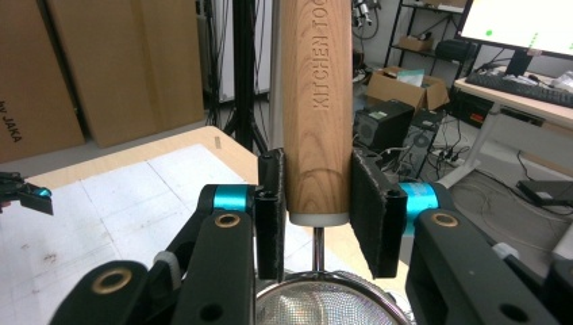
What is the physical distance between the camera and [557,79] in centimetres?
131.8

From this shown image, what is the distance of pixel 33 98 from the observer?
5.189 feet

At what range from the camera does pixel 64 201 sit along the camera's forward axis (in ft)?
1.740

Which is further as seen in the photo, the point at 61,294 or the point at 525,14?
the point at 525,14

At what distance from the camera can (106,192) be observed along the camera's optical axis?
55.6 centimetres

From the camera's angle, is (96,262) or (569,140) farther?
(569,140)

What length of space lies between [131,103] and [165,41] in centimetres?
44.6

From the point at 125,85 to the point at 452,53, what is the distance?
2.499 meters

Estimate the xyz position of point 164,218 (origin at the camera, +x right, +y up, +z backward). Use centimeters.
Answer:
(-21.3, -9.9, -51.2)

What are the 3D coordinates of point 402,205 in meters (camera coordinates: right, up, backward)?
(0.028, -0.010, -0.071)

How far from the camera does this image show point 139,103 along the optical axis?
6.193 feet

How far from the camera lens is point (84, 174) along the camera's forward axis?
0.622m

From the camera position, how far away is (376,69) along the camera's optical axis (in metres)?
2.953

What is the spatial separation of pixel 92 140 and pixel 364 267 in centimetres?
205.1

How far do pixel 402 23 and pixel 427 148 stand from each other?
177.9 cm

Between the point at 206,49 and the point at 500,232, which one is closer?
the point at 500,232

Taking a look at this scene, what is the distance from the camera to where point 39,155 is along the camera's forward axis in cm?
173.5
